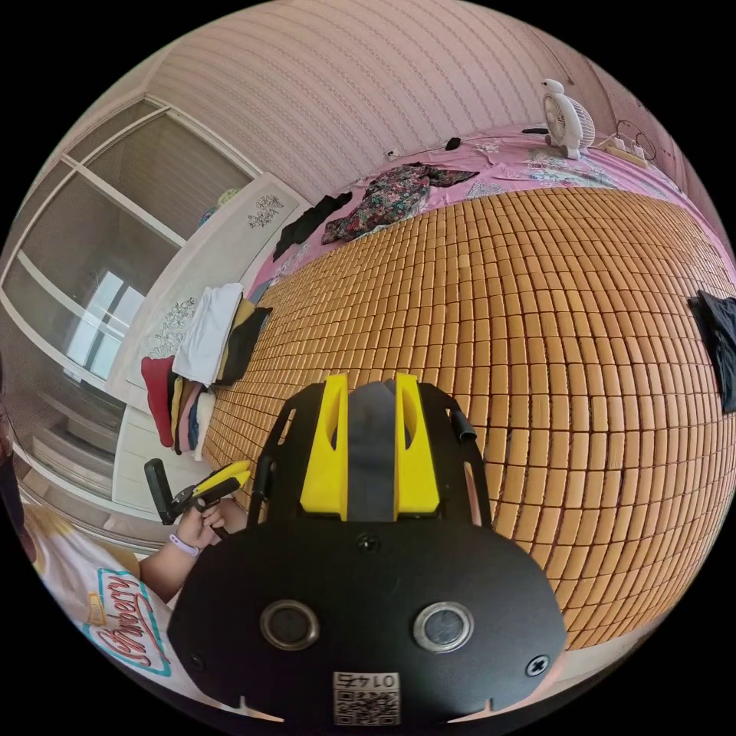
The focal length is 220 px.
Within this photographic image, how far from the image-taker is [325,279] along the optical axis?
58.0 cm

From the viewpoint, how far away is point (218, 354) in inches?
22.05

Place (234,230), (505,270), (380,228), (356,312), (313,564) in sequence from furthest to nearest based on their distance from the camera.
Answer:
1. (234,230)
2. (380,228)
3. (356,312)
4. (505,270)
5. (313,564)

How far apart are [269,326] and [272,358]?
7.07 inches

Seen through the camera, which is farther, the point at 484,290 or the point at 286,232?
the point at 286,232

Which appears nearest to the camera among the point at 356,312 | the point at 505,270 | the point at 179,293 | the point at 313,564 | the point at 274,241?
the point at 313,564

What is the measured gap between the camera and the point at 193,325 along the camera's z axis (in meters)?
0.570

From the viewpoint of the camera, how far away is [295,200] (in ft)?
4.162

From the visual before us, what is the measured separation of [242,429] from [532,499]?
0.599 meters

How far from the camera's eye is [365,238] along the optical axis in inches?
22.36

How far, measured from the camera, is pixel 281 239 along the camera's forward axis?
43.20 inches

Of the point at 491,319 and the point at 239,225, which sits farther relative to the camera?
the point at 239,225

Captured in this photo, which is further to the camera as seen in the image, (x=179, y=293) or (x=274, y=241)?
(x=274, y=241)

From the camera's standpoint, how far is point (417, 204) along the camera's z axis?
498mm

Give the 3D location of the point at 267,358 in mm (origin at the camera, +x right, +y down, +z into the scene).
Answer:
(-283, -48, 579)

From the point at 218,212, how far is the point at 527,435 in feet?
5.419

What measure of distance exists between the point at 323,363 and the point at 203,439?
0.659 m

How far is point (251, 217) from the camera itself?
1050mm

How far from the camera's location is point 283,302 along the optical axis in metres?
0.703

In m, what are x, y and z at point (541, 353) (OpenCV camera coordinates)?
(0.201, -0.025, 0.197)

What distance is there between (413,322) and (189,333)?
697mm

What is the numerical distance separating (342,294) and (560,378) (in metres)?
0.453

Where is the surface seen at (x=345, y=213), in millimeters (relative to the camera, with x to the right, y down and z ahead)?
(-95, -752, 839)
